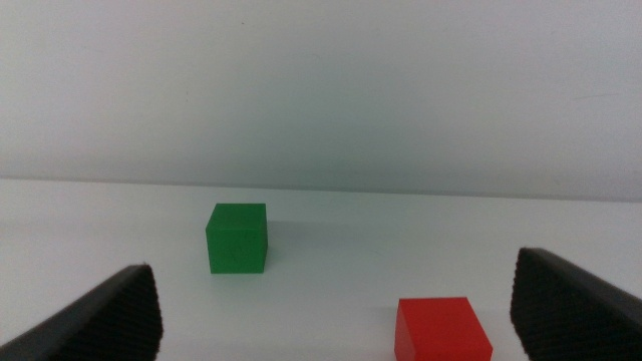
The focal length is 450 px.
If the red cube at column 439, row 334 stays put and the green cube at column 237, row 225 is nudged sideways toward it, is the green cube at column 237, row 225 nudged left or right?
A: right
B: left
A
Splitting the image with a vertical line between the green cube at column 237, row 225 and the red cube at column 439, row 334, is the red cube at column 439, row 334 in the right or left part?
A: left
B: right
B
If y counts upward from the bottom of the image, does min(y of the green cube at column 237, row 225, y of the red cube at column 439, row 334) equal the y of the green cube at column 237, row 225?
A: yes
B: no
B
